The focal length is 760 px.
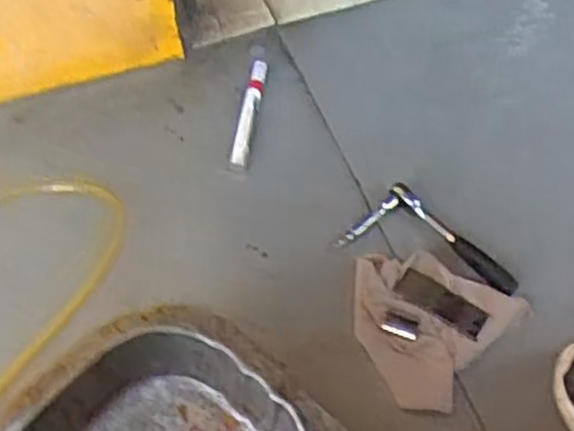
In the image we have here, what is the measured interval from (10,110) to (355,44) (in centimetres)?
37.9

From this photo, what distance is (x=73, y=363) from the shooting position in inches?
18.26

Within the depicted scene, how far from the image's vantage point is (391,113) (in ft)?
2.56

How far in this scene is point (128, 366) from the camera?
525 mm

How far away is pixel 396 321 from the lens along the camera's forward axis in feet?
2.06

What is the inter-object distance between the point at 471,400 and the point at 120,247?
330 millimetres

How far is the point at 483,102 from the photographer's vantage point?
780 mm

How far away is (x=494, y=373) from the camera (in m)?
0.61

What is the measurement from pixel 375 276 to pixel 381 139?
183 millimetres

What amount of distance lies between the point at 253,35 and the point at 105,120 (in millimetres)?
208

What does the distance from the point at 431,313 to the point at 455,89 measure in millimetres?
268

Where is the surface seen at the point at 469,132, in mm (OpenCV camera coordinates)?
(185, -84, 771)

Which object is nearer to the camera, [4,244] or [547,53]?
[4,244]

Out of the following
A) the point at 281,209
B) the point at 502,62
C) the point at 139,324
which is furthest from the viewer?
the point at 502,62

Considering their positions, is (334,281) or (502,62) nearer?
(334,281)

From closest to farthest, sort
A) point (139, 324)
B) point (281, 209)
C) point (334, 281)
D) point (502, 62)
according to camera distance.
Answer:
point (139, 324) → point (334, 281) → point (281, 209) → point (502, 62)

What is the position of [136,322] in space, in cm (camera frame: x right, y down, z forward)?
(-9.5, 6.7, 47.9)

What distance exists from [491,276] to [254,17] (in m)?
0.46

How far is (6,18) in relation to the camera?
2.487 feet

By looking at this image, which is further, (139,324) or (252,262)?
(252,262)

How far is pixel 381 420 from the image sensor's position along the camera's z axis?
0.60m

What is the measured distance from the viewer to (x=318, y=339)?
24.66 inches

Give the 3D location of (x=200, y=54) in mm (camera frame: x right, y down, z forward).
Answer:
(-99, -183, 871)
